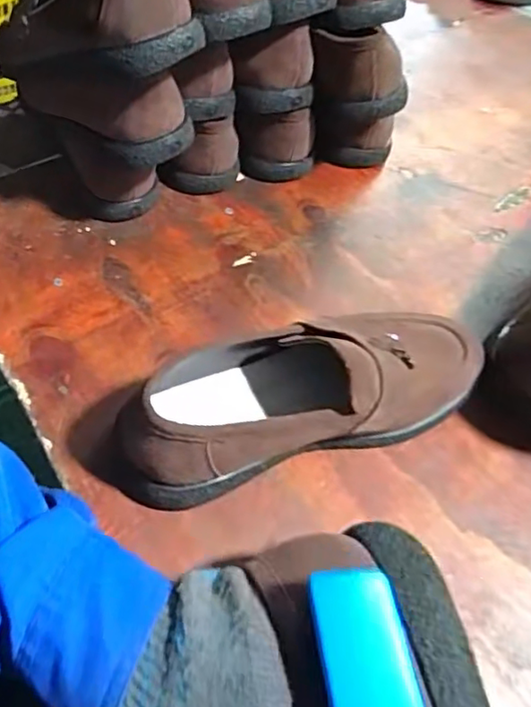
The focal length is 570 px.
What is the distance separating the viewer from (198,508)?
0.399 meters

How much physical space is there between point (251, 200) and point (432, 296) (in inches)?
7.27

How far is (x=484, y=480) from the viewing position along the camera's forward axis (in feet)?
1.510

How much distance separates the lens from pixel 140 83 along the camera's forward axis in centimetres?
38.7

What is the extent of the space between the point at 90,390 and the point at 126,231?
0.170 metres

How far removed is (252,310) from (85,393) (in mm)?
157

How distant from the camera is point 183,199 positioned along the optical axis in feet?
1.797

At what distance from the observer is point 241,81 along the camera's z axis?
0.510 meters

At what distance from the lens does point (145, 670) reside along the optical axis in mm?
283

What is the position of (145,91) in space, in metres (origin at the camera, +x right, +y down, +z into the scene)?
(-0.089, -0.197, 0.388)

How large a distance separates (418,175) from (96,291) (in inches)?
14.46

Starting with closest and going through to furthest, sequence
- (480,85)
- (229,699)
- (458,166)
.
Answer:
(229,699), (458,166), (480,85)

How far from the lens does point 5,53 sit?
428 millimetres

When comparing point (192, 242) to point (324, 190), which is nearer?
point (192, 242)

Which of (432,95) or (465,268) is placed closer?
(465,268)

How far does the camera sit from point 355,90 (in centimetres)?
49.9

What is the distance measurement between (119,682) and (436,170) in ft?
1.816

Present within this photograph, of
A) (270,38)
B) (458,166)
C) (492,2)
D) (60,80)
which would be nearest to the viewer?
(60,80)

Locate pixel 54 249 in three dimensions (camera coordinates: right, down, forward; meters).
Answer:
(-0.193, -0.096, 0.483)

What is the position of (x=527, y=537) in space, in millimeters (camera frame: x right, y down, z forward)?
(157, 107, 447)

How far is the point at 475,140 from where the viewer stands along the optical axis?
674 millimetres

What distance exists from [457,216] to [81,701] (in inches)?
20.23

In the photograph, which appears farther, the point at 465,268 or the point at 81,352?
the point at 465,268
